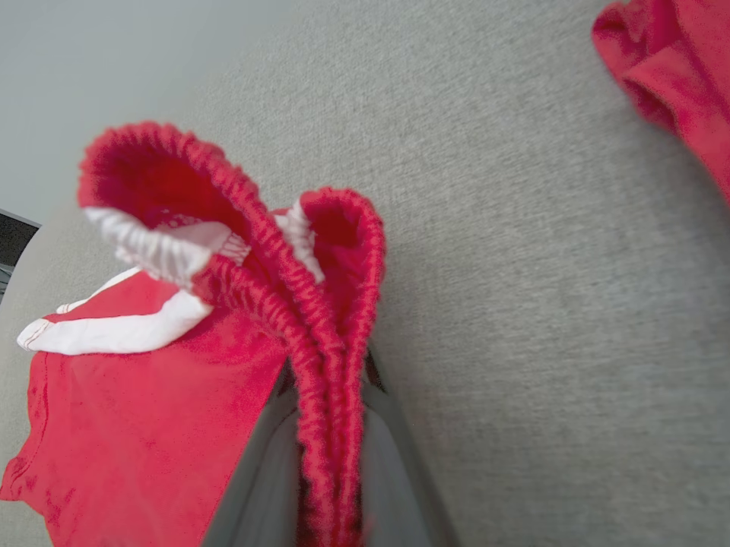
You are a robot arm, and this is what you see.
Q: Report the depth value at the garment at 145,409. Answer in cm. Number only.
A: 16
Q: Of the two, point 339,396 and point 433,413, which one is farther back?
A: point 433,413
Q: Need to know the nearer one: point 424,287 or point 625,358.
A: point 625,358
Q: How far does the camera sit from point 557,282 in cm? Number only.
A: 11
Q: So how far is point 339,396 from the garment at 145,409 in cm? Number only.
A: 14
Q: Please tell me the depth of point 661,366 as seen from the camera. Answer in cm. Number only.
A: 9
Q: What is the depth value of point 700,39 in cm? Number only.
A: 8
